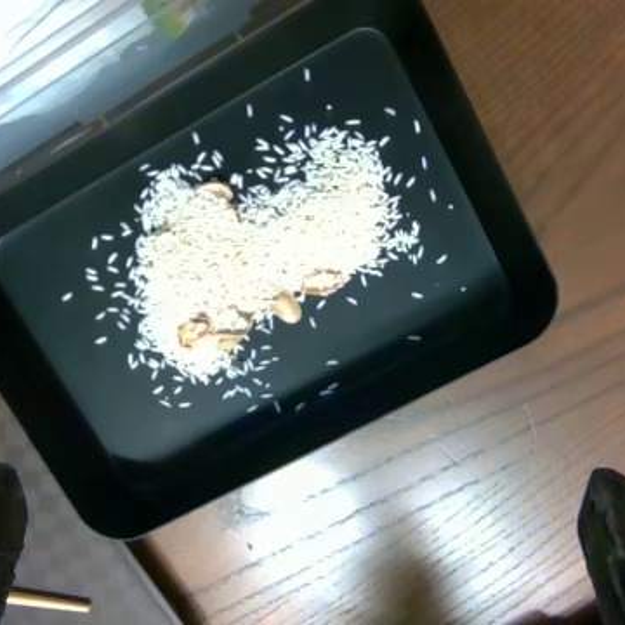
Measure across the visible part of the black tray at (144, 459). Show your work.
Physical size ≈ 20.2 cm
Edge pixels: (154, 99), (326, 442)
Size in the image = √((326 - 154)² + (442 - 99)²) = 384 px
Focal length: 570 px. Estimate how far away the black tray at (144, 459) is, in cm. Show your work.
Distance = focal length × physical size / size in the image = 570 × 20.2 / 384 = 30.0 cm
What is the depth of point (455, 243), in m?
0.302
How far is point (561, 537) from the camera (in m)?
0.333
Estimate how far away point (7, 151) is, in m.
0.292
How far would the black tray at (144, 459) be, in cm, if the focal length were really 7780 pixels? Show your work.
Distance = focal length × physical size / size in the image = 7780 × 20.2 / 384 = 409.3 cm
